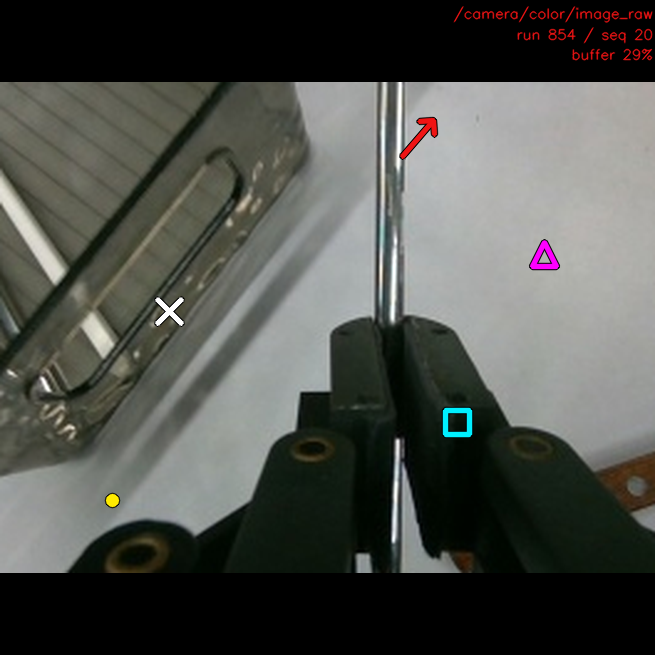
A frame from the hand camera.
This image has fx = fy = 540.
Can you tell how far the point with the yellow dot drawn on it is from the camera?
19.4 cm.
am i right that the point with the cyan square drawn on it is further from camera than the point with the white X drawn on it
No.
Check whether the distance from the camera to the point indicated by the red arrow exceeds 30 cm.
No.
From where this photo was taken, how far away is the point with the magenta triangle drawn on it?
18.8 cm.
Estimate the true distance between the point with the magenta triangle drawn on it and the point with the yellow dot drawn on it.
17.7 cm.
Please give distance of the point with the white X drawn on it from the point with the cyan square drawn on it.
13.0 cm.
